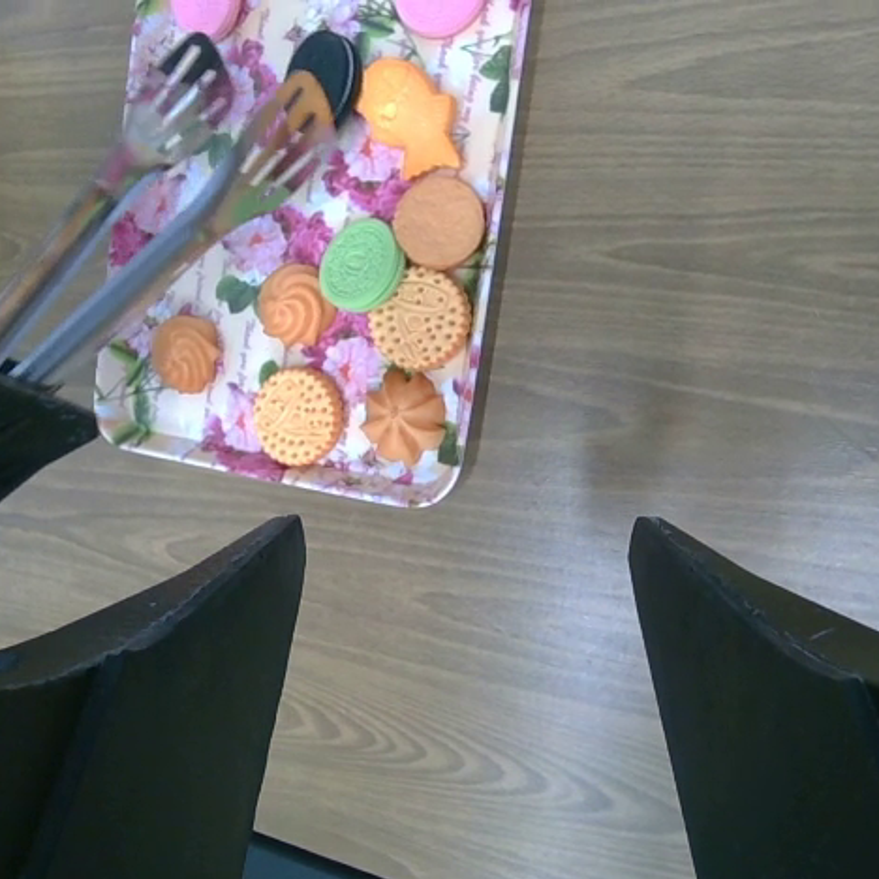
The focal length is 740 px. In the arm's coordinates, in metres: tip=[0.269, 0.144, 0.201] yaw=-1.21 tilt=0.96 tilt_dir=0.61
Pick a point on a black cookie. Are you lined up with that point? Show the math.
Black cookie: at (327, 74)
Going straight down, the gripper lands at: (605, 503)
Error right in the image ≈ -0.118 m
Error up in the image ≈ 0.196 m
Image right, in the arm's axes = (cos(yaw), sin(yaw)) = (cos(-1.21), sin(-1.21)) = (0.353, -0.936)
Image up, in the arm's axes = (-sin(yaw), cos(yaw)) = (0.936, 0.353)
Move = error right × image right + error up × image up = -0.118 × (0.353, -0.936) + 0.196 × (0.936, 0.353) = (0.142, 0.180) m
Goal = tip + move = (0.269, 0.144) + (0.142, 0.180) = (0.411, 0.324) m
Length of the move = √(0.142² + 0.180²) = 0.229 m
Lined up (within 0.02 m)? 0.229 ≥ 0.02, so no
